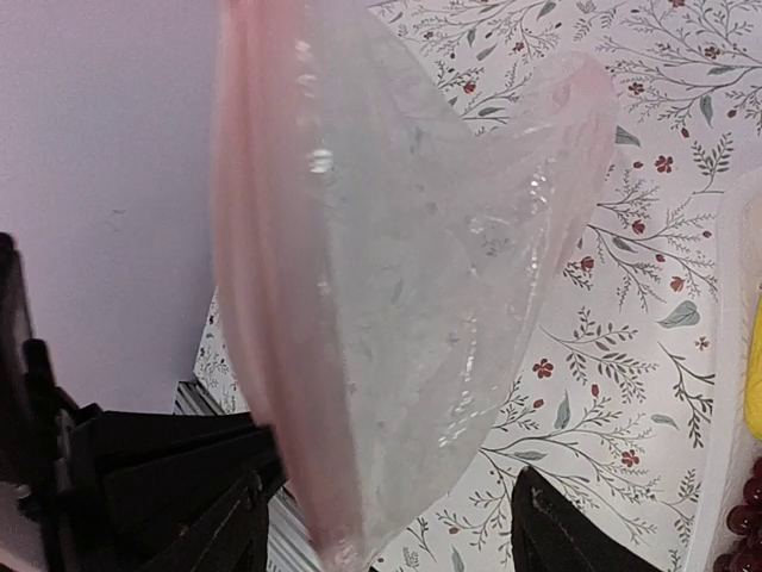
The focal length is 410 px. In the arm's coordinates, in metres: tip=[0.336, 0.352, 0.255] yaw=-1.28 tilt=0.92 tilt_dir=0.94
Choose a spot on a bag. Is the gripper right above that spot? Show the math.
Bag: pixel (393, 244)
Going straight down, the gripper lands at: (585, 408)
Gap right in the image ≈ -0.125 m
Gap up in the image ≈ 0.141 m
Image right, in the arm's axes = (cos(yaw), sin(yaw)) = (cos(-1.28), sin(-1.28)) = (0.287, -0.958)
Image up, in the arm's axes = (-sin(yaw), cos(yaw)) = (0.958, 0.287)
Move = gap right · image right + gap up · image up = -0.125 · (0.287, -0.958) + 0.141 · (0.958, 0.287) = (0.099, 0.160) m
New position = tip + move = (0.336, 0.352) + (0.099, 0.160) = (0.435, 0.512) m
Length of the move = √(0.099² + 0.160²) = 0.188 m
Lined up (within 0.02 m)? 0.188 ≥ 0.02, so no
